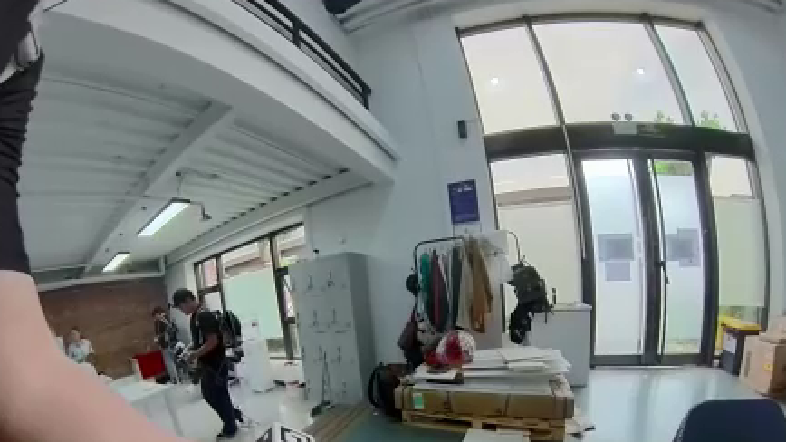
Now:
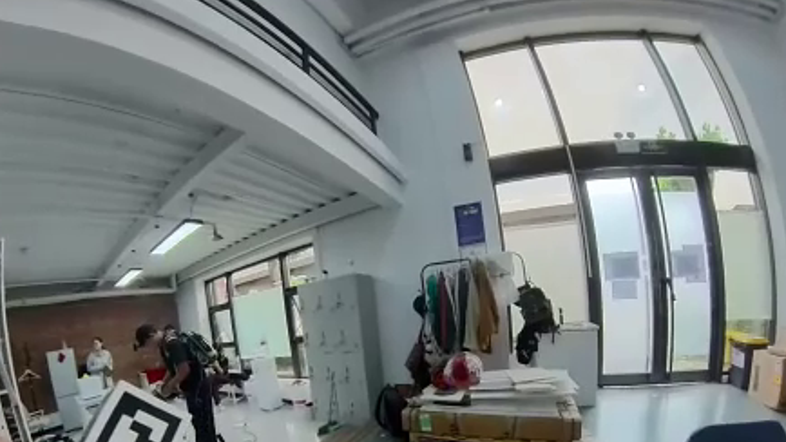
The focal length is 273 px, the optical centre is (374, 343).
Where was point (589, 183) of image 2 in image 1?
[585, 164]
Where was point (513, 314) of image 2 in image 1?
[506, 293]
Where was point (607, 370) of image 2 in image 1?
[599, 351]
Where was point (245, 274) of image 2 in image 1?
[235, 255]
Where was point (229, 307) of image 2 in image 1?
[219, 289]
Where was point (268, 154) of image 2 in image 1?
[257, 130]
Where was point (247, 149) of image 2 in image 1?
[235, 125]
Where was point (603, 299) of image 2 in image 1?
[597, 280]
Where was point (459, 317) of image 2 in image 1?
[451, 296]
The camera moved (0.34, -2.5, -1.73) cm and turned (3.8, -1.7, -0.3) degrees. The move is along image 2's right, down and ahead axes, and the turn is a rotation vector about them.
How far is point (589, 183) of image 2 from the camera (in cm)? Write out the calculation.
Same point in image 1: (585, 164)
Lens distortion: too large to triangulate
Estimated depth ~ 224.6 cm
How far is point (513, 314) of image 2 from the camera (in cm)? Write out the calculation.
Same point in image 1: (506, 293)
Lens distortion: too large to triangulate
Estimated depth ~ 282.2 cm
